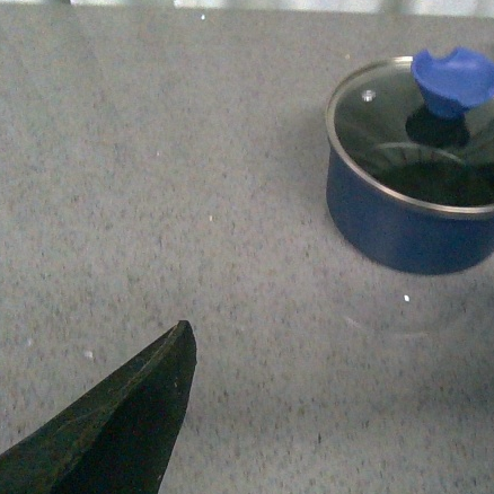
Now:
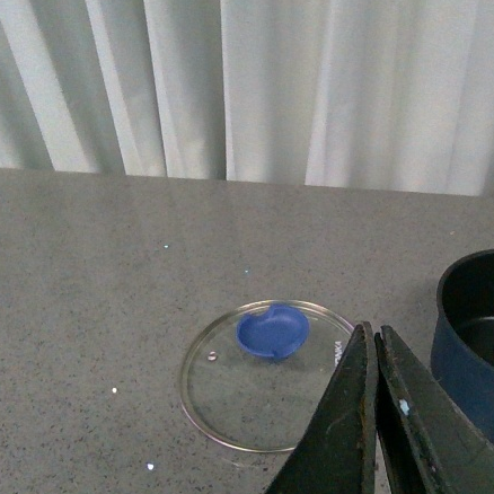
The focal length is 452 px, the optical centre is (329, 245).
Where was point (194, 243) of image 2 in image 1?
[40, 87]
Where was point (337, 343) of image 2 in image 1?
[226, 187]
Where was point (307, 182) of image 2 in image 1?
[176, 2]
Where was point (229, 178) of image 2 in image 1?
[74, 1]
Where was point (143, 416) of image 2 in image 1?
[10, 291]
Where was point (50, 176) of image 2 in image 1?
out of view
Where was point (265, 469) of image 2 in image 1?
[160, 324]
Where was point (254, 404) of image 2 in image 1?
[139, 261]
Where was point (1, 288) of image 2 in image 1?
out of view
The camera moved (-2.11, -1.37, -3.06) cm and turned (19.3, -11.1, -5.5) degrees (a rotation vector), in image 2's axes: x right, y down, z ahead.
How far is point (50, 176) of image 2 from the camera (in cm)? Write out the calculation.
In image 1: out of view, so can't triangulate
Depth by eye ≈ 75.3 cm
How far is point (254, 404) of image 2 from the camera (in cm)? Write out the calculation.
In image 1: (139, 261)
Lens distortion: small
Without the rotation = (139, 261) rotated by (-19.3, 11.1, 5.5) degrees = (219, 401)
Disparity in x = 219 − 254 = -35 px
Pixels from centre = 219 − 329 = -110 px
Depth = (focal length × move right − pixels from centre × move ahead) ÷ disparity = (452 × (-2.11) − (-110) × (-3.06)) ÷ (-35) = (-953.72 − 336.6) ÷ (-35) = -1290.32 ÷ (-35) = 36.9 cm
